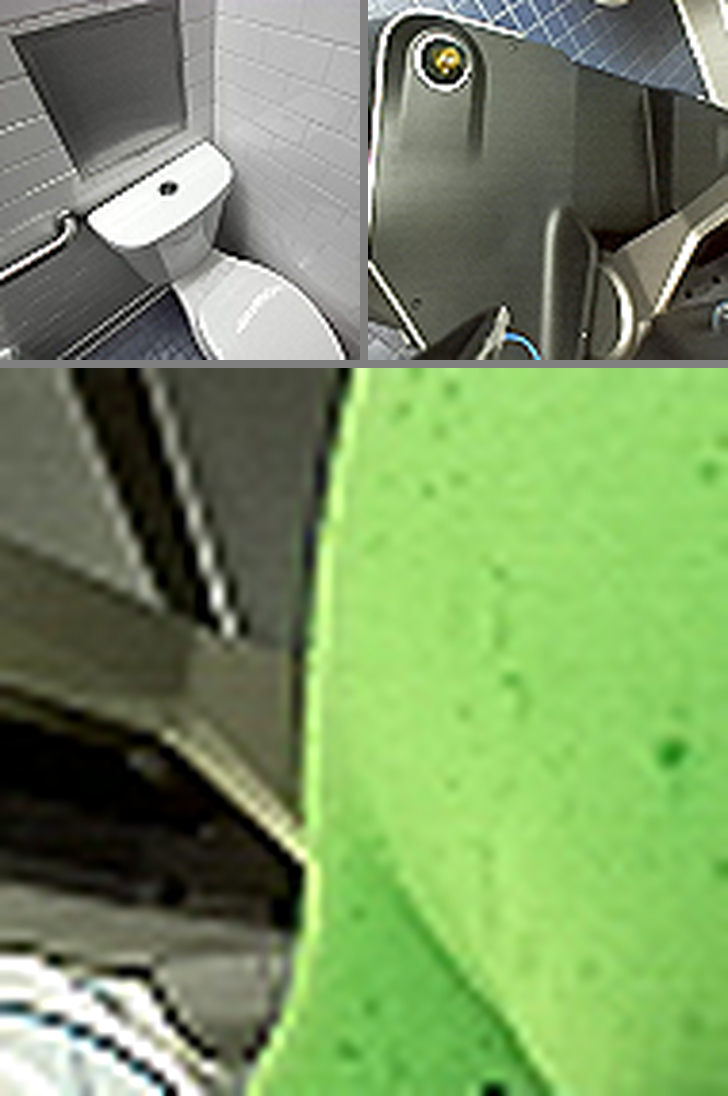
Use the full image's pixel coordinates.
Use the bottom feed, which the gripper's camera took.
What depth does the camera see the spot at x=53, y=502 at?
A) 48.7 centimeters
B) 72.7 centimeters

A

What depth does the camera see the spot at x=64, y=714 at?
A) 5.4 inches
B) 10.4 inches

B

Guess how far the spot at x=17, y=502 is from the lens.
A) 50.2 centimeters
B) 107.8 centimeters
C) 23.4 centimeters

A

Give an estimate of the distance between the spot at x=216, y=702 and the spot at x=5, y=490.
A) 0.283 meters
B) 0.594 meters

A

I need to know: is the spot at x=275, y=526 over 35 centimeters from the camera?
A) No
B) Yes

B

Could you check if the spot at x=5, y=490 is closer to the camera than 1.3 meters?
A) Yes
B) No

A

